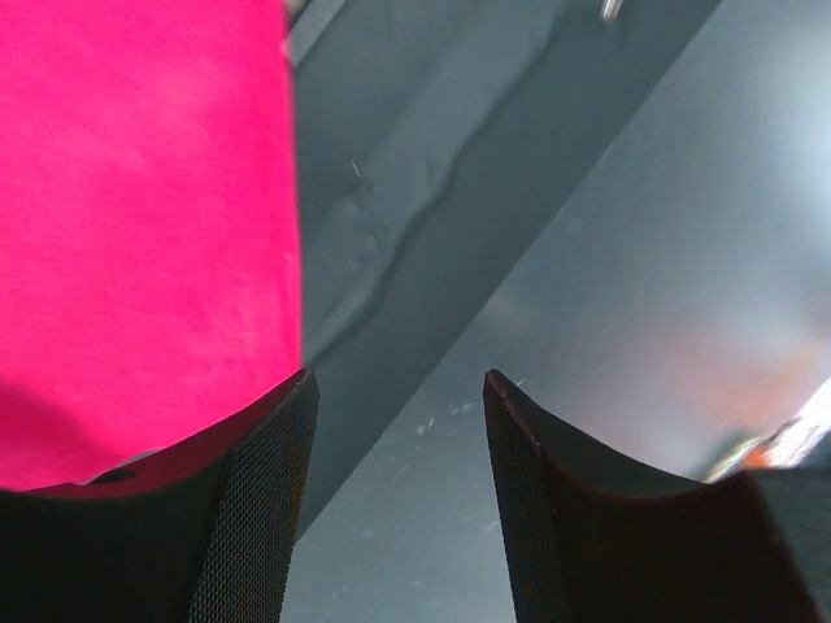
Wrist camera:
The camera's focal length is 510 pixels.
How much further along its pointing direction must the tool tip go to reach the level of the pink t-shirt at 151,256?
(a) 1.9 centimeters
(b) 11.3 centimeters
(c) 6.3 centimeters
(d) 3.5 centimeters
d
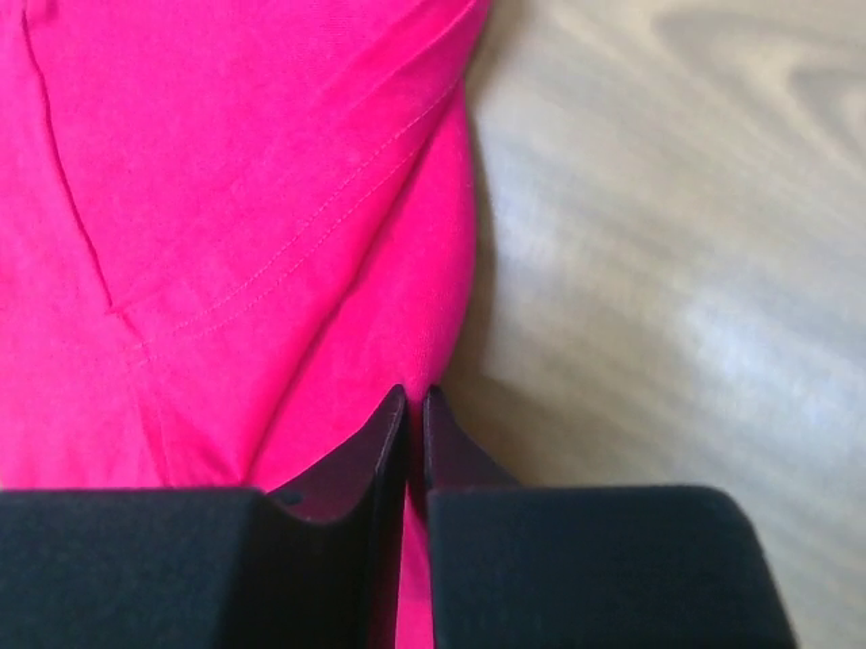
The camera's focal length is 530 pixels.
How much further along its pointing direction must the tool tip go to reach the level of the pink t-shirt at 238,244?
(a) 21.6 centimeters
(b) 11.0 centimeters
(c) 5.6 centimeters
c
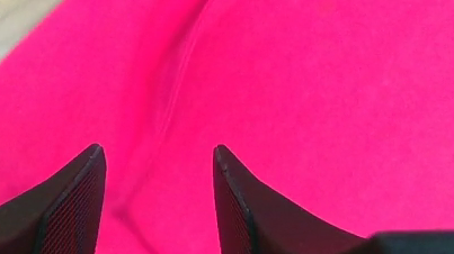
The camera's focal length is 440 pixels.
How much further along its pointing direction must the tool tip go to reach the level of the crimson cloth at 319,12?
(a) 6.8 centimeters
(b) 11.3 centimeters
b
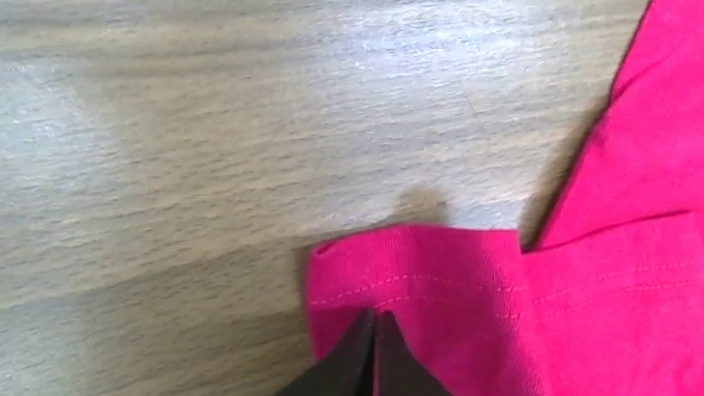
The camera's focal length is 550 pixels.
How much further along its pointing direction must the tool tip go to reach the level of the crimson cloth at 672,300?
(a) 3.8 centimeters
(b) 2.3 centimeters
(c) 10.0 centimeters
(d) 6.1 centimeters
b
